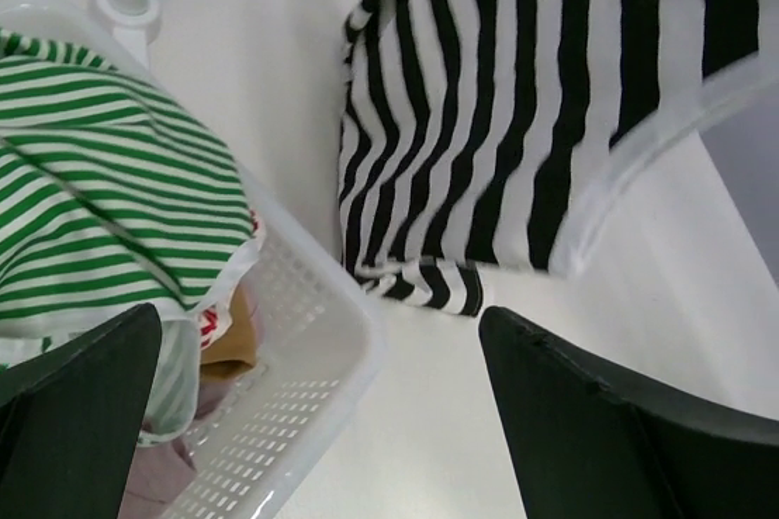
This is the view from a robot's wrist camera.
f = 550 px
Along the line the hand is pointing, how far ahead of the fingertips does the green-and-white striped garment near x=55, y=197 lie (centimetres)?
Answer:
Still 10 centimetres.
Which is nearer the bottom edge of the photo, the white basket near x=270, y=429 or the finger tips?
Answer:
The white basket near x=270, y=429 is nearer the bottom of the photo than the finger tips.
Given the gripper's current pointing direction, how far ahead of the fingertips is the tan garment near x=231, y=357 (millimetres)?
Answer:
About 91 millimetres, forward only.
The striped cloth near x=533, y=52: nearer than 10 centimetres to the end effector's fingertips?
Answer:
nope
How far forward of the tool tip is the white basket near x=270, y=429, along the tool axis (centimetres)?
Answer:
5 centimetres.
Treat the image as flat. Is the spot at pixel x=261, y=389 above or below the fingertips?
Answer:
The spot at pixel x=261, y=389 appears below the fingertips in the image.
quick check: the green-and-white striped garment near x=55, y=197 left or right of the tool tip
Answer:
It's left for the green-and-white striped garment near x=55, y=197.
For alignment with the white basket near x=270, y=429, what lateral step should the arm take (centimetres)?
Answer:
I'd say 4 centimetres to the left.
